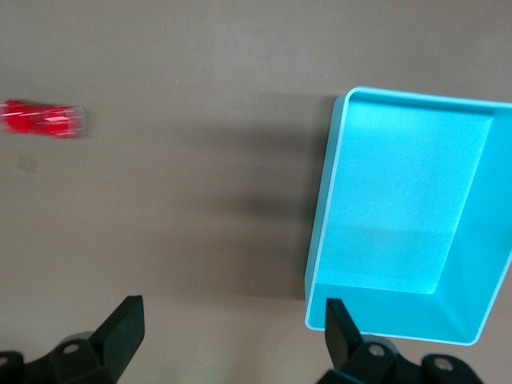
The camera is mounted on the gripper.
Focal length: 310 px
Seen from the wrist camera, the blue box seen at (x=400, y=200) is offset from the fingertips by 23 cm right.
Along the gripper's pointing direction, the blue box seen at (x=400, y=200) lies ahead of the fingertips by 31 cm.
